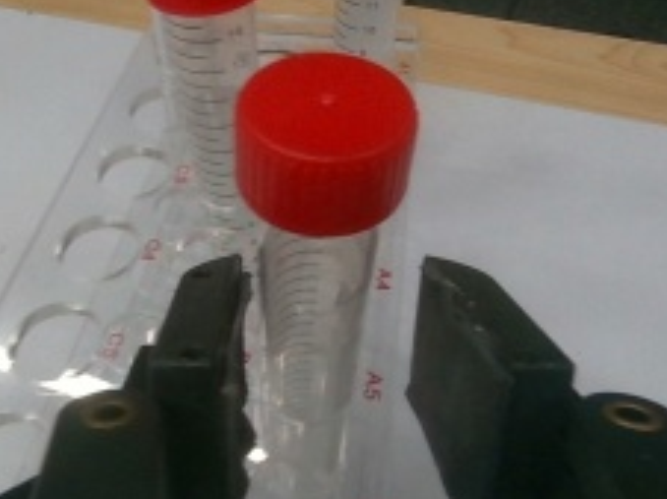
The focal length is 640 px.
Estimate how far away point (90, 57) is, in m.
0.30
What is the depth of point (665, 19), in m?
1.41
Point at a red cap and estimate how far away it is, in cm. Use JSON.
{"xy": [326, 107], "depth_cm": 7.0}
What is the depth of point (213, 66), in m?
0.11
